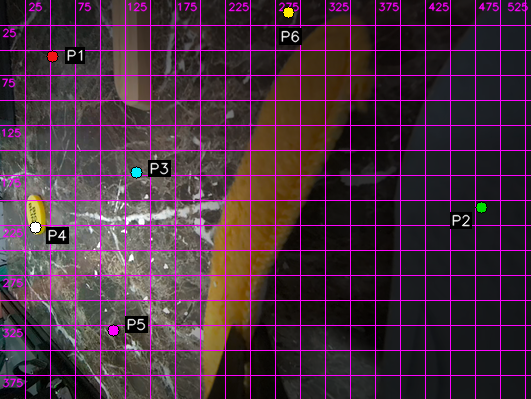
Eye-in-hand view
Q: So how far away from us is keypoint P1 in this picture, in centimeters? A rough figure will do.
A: 23 cm
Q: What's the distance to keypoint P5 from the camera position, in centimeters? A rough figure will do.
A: 20 cm
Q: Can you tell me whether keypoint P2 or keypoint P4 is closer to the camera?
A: Keypoint P2
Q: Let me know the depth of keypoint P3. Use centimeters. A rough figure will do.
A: 17 cm
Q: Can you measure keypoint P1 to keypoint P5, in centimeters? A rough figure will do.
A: 28 cm
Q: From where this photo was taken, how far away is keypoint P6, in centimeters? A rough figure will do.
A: 11 cm
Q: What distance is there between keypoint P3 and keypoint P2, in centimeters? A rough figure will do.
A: 20 cm
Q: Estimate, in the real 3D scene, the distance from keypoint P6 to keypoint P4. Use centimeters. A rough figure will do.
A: 37 cm
